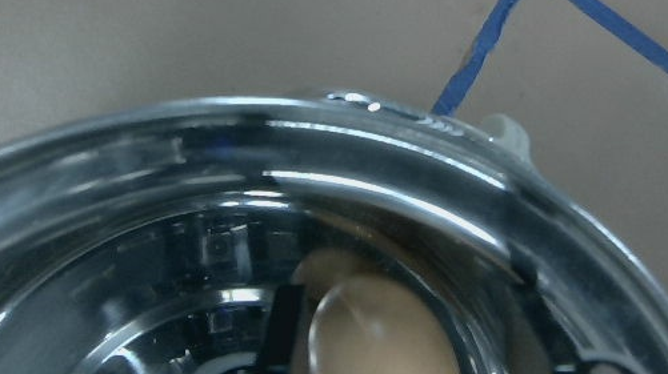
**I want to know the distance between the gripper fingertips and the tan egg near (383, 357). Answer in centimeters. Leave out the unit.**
1.7

